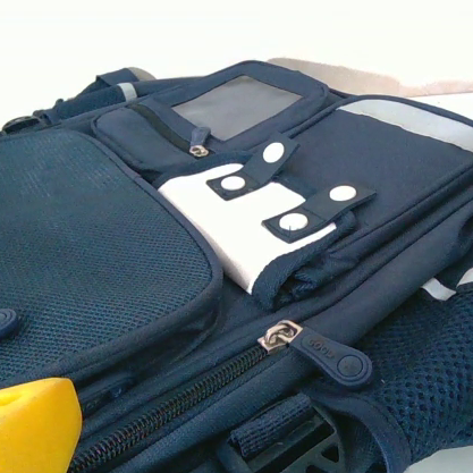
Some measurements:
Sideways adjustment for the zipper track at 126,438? It's 53 millimeters to the left.
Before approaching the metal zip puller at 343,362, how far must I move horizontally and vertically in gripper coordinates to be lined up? The gripper should go 14 millimeters to the right and 27 millimeters down.
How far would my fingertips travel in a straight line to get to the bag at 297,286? 97 millimeters away.
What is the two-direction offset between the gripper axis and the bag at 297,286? To line the gripper up with the bag at 297,286 in its own frame, it should move 1 millimeter to the left and 28 millimeters down.
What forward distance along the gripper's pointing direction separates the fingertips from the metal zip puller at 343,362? 45 millimeters.
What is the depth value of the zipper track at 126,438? It's 136 millimeters away.
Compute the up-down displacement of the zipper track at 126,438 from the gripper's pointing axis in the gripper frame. You need 42 millimeters down.
